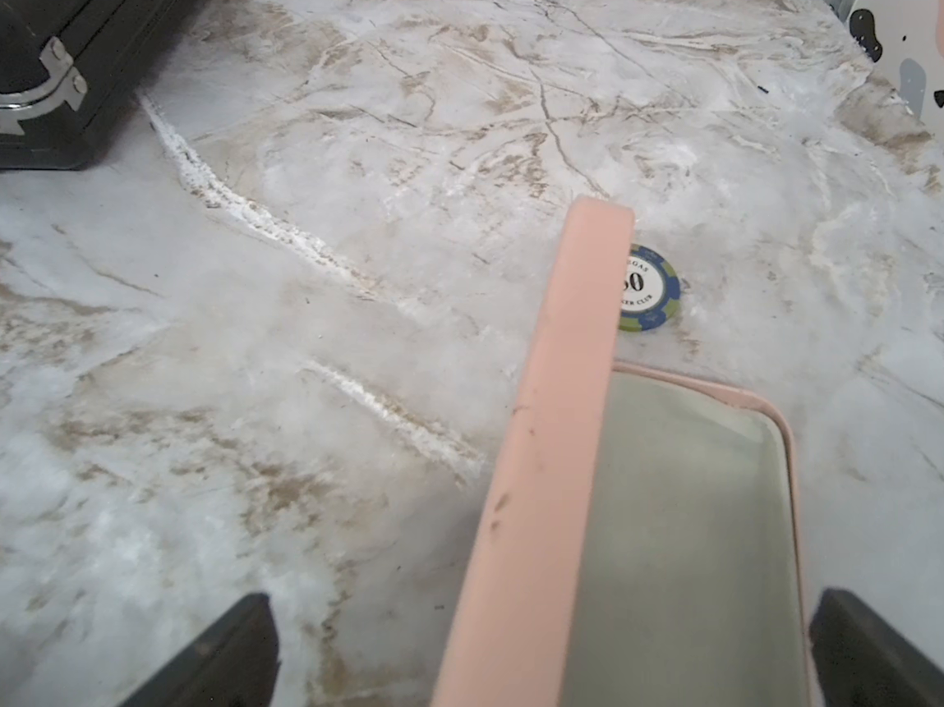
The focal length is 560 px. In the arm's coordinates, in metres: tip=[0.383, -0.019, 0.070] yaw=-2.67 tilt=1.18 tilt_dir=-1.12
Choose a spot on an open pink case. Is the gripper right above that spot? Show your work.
Open pink case: at (694, 550)
Where the gripper would land: (553, 624)
Gap right in the image ≈ 0.044 m
Gap up in the image ≈ 0.031 m
Image right, in the arm's axes = (cos(yaw), sin(yaw)) = (cos(-2.67), sin(-2.67)) = (-0.891, -0.454)
Image up, in the arm's axes = (-sin(yaw), cos(yaw)) = (0.454, -0.891)
Move = gap right * image right + gap up * image up = 0.044 * (-0.891, -0.454) + 0.031 * (0.454, -0.891) = (-0.025, -0.048) m
Goal = tip + move = (0.383, -0.019) + (-0.025, -0.048) = (0.358, -0.067) m
Distance to move = sqrt((-0.025)^2 + (-0.048)^2) = 0.054 m
Lined up (within 0.02 m)? 0.054 >= 0.02, so no
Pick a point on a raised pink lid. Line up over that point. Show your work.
Raised pink lid: at (554, 432)
Where the gripper would land: (553, 624)
Gap right in the image ≈ -0.001 m
Gap up in the image ≈ 0.020 m
Image right, in the arm's axes = (cos(yaw), sin(yaw)) = (cos(-2.67), sin(-2.67)) = (-0.891, -0.454)
Image up, in the arm's axes = (-sin(yaw), cos(yaw)) = (0.454, -0.891)
Move = gap right * image right + gap up * image up = -0.001 * (-0.891, -0.454) + 0.020 * (0.454, -0.891) = (0.010, -0.017) m
Goal = tip + move = (0.383, -0.019) + (0.010, -0.017) = (0.393, -0.036) m
Distance to move = sqrt(0.010^2 + (-0.017)^2) = 0.01972 m
Lined up before moving (within 0.02 m)? 0.01972 < 0.02, so yes
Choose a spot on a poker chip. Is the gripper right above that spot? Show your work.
Poker chip: at (651, 291)
Where the gripper would land: (553, 624)
Gap right in the image ≈ 0.041 m
Gap up in the image ≈ 0.120 m
Image right, in the arm's axes = (cos(yaw), sin(yaw)) = (cos(-2.67), sin(-2.67)) = (-0.891, -0.454)
Image up, in the arm's axes = (-sin(yaw), cos(yaw)) = (0.454, -0.891)
Move = gap right * image right + gap up * image up = 0.041 * (-0.891, -0.454) + 0.120 * (0.454, -0.891) = (0.018, -0.126) m
Goal = tip + move = (0.383, -0.019) + (0.018, -0.126) = (0.401, -0.145) m
Distance to move = sqrt(0.018^2 + (-0.126)^2) = 0.127 m
Lined up (within 0.02 m)? 0.127 >= 0.02, so no
